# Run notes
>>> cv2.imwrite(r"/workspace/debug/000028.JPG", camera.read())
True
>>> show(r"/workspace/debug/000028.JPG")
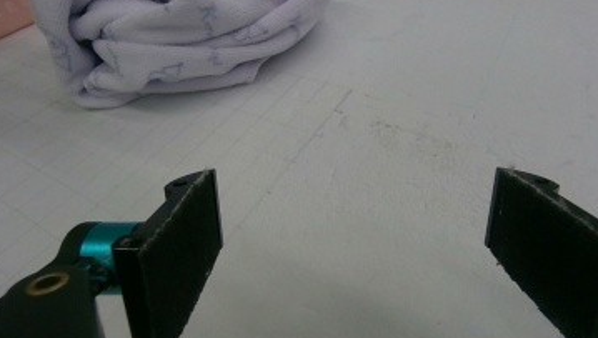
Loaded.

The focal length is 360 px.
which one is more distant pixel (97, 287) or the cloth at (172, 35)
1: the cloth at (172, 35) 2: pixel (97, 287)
1
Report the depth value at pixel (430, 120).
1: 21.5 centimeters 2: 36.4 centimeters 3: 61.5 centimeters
1
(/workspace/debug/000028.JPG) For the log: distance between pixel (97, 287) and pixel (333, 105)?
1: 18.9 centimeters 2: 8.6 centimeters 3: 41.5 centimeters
1
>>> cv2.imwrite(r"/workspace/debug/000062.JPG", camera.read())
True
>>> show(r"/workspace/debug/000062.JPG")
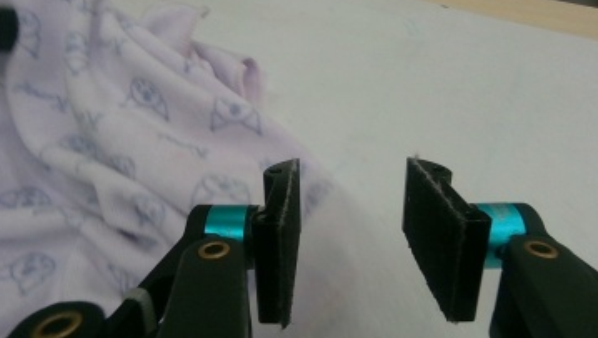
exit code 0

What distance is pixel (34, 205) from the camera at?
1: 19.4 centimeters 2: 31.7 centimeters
1
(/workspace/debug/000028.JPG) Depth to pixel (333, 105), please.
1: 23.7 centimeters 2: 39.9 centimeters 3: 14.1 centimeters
1
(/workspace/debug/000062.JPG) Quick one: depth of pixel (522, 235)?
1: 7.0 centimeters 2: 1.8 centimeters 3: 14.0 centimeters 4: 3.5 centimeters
1
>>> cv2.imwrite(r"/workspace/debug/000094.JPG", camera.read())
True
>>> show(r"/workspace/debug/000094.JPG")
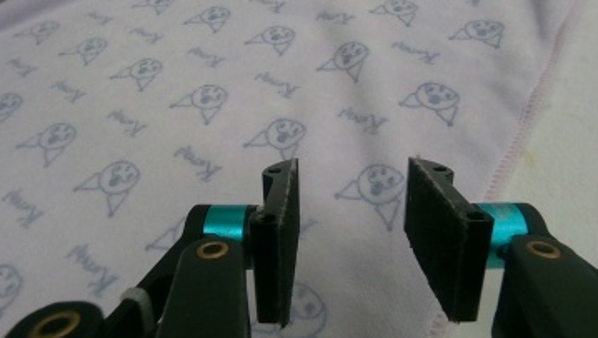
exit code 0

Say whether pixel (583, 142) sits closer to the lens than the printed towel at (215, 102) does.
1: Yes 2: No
1
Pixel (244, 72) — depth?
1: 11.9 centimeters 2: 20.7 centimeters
2
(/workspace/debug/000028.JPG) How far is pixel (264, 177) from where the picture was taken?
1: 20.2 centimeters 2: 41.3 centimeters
1
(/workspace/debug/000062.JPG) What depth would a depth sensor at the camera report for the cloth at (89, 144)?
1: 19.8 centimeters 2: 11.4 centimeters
1
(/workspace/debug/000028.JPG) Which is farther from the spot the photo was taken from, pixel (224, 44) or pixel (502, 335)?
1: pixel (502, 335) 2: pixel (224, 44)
2
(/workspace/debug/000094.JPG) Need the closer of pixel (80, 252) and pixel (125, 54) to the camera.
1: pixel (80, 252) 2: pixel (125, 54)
1
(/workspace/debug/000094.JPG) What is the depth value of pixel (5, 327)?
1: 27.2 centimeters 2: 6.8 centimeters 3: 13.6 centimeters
3
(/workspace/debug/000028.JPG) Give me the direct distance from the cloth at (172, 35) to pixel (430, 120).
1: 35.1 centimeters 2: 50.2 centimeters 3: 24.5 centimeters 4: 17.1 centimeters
4
